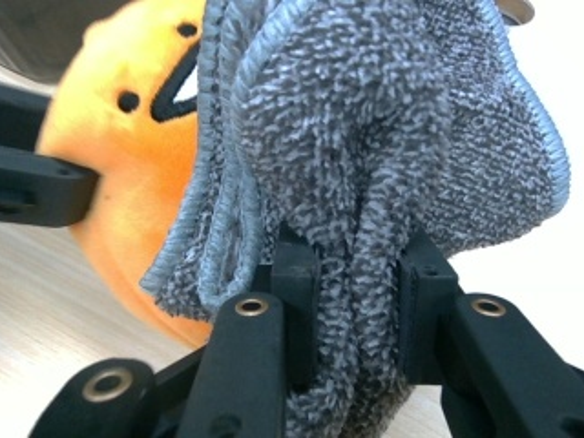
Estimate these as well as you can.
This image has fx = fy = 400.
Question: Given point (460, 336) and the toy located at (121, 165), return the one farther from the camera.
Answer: toy located at (121, 165)

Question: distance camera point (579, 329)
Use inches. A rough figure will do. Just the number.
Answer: 7

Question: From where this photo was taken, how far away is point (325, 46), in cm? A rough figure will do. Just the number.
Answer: 7

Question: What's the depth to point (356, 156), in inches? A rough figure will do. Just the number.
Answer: 3

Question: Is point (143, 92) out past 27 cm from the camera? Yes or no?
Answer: no

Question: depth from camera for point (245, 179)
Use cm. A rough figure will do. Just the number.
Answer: 9

